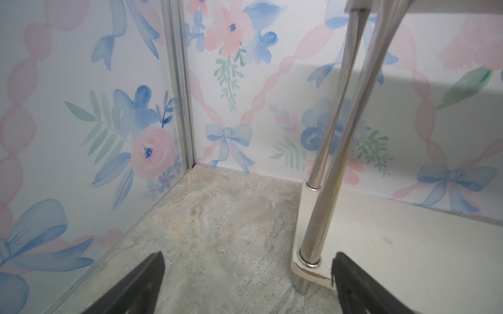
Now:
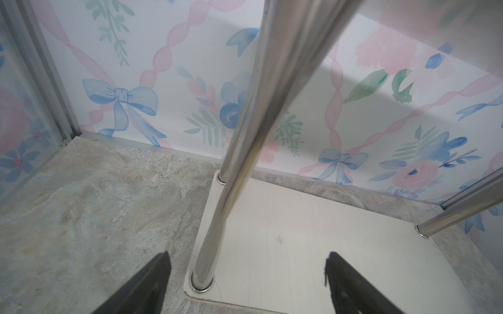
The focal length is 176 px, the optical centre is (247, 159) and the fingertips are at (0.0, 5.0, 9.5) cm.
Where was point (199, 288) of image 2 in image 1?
[309, 262]
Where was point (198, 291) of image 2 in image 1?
[308, 265]
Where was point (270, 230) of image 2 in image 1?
[374, 231]
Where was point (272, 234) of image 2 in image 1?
[377, 235]
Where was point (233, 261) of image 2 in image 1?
[338, 248]
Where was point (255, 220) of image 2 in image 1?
[353, 220]
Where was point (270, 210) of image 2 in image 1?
[369, 214]
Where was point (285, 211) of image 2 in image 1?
[389, 217]
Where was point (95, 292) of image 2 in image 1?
[215, 265]
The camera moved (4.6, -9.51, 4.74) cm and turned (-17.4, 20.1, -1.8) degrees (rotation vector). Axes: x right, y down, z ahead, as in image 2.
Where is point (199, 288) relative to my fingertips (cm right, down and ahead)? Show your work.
Same point in image 1: (309, 262)
Lens distortion: small
Without the rotation = (309, 262) rotated by (17.4, -20.1, 1.8) degrees = (239, 197)
Shift in y = 197 - 288 = -91 px
Pixels from centre = 197 - 159 = 38 px
Depth = (focal length * move down - pixels from centre * move ahead) / shift = (176 * (-9.51) - 38 * 4.74) / (-91) = (-1673.76 - 180.12) / (-91) = -1853.88 / (-91) = 20.4 cm
Right of the camera: about -5.6 cm
Down from the camera: about 14.0 cm
From the fingertips = (right, down, depth) - fingertips = (-5.6, 14.0, 20.4) - (0.0, 5.0, 9.5) = (-5.6, 9.0, 10.9) cm
If I closed now, would that point be between the fingertips? no
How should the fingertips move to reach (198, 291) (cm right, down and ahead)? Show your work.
Same point in image 1: (308, 265)
Lens distortion: small
Without the rotation = (308, 265) rotated by (17.4, -20.1, 1.8) degrees = (238, 199)
Shift in y = 199 - 291 = -92 px
Pixels from centre = 199 - 159 = 40 px
Depth = (focal length * move down - pixels from centre * move ahead) / shift = (176 * (-9.51) - 40 * 4.74) / (-92) = (-1673.76 - 189.6) / (-92) = -1863.36 / (-92) = 20.3 cm
Right of the camera: about -5.7 cm
Down from the camera: about 14.3 cm
From the fingertips = (right, down, depth) - fingertips = (-5.7, 14.3, 20.3) - (0.0, 5.0, 9.5) = (-5.7, 9.3, 10.8) cm
If I closed now, would that point be between the fingertips? no
